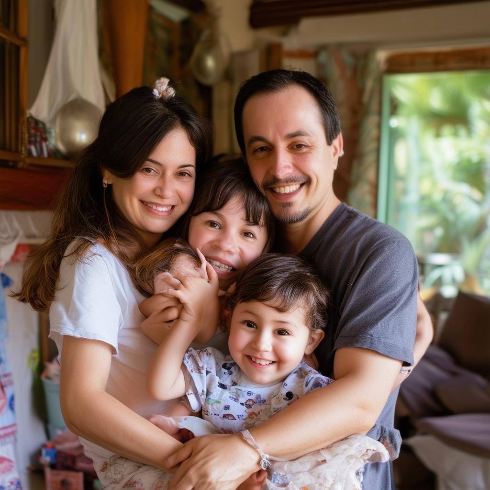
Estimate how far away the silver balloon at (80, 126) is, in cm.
252.7
